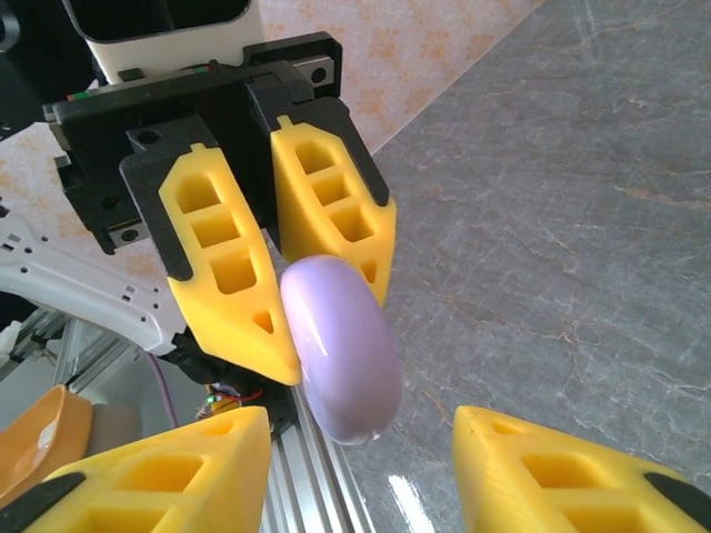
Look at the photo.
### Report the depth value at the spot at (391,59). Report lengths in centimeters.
~72.9 centimeters

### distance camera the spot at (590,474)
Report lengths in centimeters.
~6.6 centimeters

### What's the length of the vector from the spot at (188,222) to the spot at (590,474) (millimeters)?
~100 millimeters

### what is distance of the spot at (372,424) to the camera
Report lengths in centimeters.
~10.4 centimeters

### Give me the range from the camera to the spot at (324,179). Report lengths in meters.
~0.125 meters

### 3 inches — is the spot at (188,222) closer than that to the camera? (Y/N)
N

